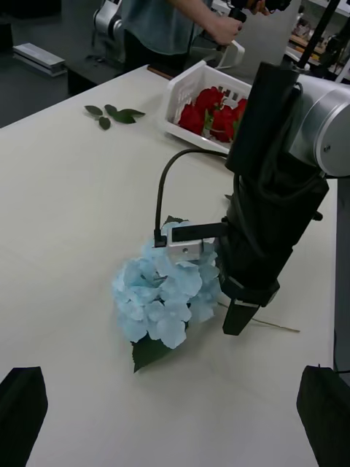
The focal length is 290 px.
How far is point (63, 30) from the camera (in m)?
3.102
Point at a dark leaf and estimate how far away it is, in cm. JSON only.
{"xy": [103, 122], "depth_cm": 68.0}
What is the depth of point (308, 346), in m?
0.434
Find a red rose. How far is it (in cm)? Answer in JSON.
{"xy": [189, 117], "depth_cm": 68.2}
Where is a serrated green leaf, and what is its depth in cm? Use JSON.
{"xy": [95, 111], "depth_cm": 69.4}
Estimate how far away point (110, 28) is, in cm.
179.5
